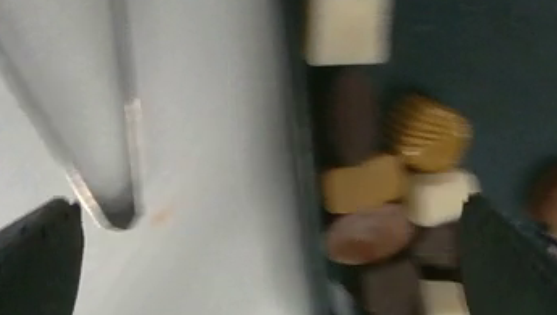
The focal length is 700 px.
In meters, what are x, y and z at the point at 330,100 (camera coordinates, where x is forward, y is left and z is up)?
(0.252, -0.019, 0.021)

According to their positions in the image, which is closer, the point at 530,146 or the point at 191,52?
the point at 191,52

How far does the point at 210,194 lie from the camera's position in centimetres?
26.6

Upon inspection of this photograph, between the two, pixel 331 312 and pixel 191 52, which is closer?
pixel 191 52

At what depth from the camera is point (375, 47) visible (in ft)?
0.822

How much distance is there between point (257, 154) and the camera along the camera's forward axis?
26.8 centimetres

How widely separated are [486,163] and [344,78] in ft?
0.316

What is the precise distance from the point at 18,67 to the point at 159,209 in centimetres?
7.2

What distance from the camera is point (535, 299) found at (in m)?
0.105

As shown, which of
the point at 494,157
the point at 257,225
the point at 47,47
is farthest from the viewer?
the point at 494,157

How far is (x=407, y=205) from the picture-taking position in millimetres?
279

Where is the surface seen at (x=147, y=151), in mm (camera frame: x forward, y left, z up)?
(252, 47, 3)

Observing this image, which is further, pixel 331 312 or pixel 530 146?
pixel 530 146

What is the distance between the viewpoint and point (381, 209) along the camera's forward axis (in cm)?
27.5

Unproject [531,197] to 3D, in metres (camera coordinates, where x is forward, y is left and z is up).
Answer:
(0.325, -0.118, -0.018)

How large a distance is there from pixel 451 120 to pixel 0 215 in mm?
170

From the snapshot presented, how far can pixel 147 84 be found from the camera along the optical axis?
24.3cm

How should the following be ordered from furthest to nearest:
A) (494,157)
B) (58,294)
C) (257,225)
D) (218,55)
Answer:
(494,157) → (257,225) → (218,55) → (58,294)

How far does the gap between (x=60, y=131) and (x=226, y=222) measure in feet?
0.239

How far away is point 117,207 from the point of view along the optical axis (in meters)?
0.254

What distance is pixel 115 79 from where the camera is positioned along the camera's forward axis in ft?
0.783

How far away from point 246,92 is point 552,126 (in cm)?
14.9

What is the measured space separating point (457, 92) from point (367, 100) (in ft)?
0.177
